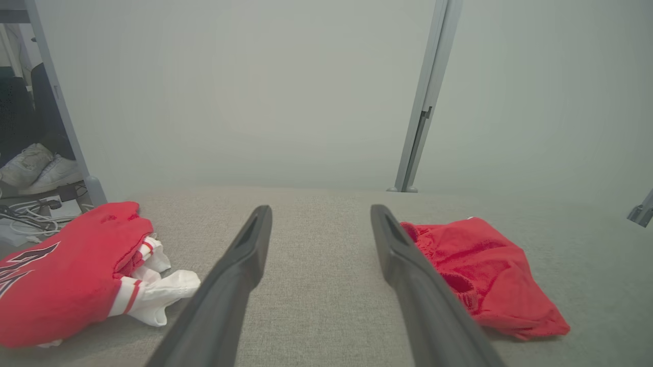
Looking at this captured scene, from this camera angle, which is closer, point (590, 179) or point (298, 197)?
point (298, 197)

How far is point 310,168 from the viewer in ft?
2.60

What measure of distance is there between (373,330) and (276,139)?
0.62 m

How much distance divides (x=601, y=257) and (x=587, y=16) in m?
0.70

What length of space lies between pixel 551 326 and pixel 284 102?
0.69m

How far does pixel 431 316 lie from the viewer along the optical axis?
0.06 m

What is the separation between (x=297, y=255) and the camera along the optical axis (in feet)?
1.04

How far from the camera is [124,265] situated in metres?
0.21

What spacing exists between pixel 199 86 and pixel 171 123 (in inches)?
5.48

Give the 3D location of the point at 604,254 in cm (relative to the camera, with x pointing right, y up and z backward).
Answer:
(43.2, -9.2, -36.5)

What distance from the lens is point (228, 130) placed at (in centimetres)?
72.2

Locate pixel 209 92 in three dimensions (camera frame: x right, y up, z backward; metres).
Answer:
(-0.316, 0.280, -0.671)

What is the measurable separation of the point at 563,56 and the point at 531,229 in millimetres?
613

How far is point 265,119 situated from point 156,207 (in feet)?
1.30

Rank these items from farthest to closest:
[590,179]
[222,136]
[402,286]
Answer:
[590,179] > [222,136] > [402,286]

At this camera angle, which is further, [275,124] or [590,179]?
[590,179]

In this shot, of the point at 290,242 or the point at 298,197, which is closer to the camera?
the point at 290,242

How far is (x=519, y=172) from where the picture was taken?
0.84m

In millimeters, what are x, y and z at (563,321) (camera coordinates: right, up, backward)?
(236, -125, -236)

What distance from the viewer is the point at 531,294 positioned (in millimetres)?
246

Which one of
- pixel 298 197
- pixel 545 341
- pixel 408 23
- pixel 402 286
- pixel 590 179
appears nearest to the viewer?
pixel 402 286

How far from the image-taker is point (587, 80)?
70.5 cm

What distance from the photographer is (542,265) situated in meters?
0.33
